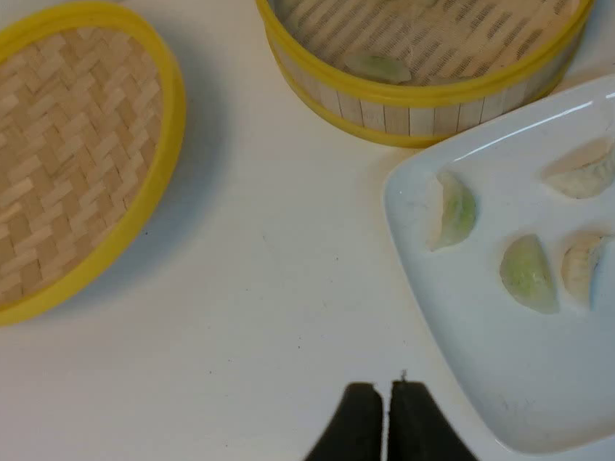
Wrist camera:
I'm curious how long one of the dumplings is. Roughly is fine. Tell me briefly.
Best guess, 52 mm.

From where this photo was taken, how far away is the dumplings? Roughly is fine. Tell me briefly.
That's 453 mm.

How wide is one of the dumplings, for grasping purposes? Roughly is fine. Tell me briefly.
35 mm

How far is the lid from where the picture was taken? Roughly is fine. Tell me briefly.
Looks like 505 mm.

